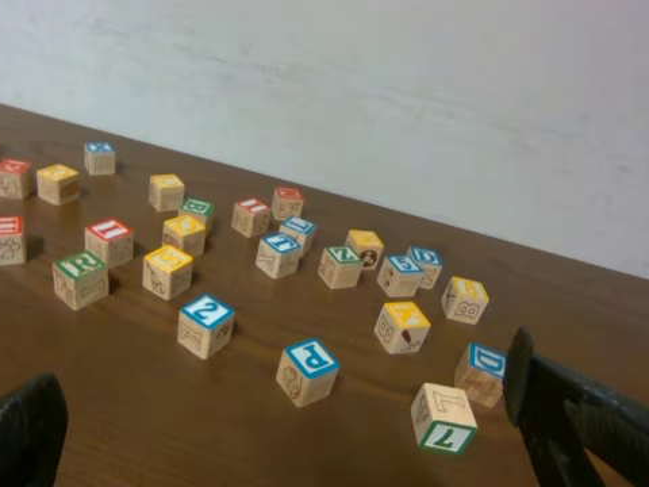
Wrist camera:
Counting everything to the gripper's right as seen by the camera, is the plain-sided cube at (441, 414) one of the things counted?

Yes.

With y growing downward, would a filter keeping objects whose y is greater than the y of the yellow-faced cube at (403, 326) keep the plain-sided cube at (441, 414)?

Yes.

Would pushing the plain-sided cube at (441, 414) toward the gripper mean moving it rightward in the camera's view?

No.

